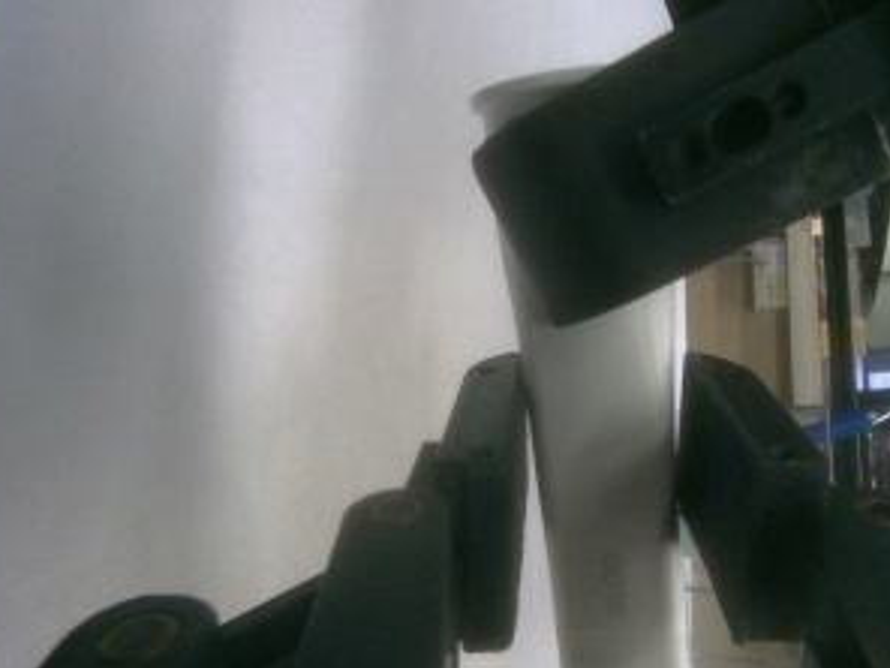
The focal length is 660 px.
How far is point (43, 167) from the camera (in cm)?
9.4
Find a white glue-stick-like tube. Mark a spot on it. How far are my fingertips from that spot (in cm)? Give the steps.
Where the fingertips would meet: pixel (597, 399), depth: about 11.2 cm
White glue-stick-like tube: pixel (596, 365), depth: about 8.1 cm
Ahead = object depth - fingertip depth = 8.1 - 11.2 = -3.1 cm
Right of the fingertips: about -0.3 cm
Down from the fingertips: about -0.6 cm
Distance = sqrt(ahead^2 + right^2 + down^2) = sqrt((-3.1)^2 + (-0.3)^2 + (-0.6)^2) = 3.2 cm
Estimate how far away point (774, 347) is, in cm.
168.5
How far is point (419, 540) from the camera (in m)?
0.06
